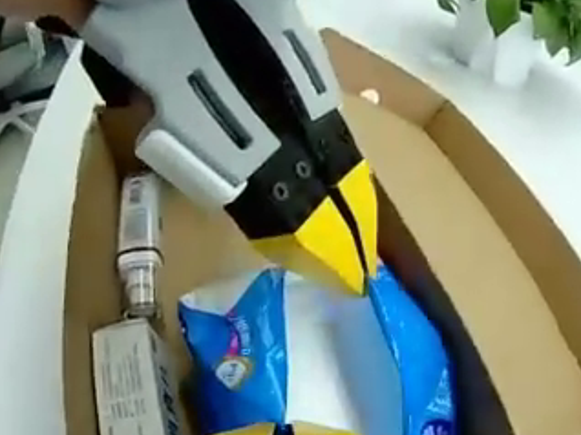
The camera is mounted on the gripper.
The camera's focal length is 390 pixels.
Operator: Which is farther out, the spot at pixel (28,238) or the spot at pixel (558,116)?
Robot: The spot at pixel (558,116).
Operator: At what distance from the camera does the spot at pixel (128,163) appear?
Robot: Depth: 28 cm.
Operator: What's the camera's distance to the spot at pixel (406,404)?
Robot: Estimated at 13 cm.
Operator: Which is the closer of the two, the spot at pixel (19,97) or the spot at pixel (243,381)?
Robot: It's the spot at pixel (243,381).
